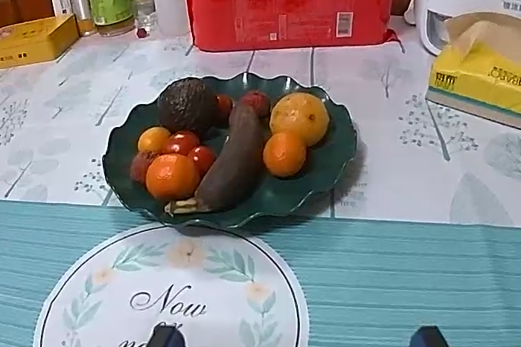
From the camera's view, to catch the yellow fruit at [299, 117] before it topples sideways into the avocado, put the support on its right or left side? Answer: Left.
Would a block dropped immediately to the image-left of the avocado crowd the space between the avocado and the yellow fruit at [299, 117]? Answer: No.
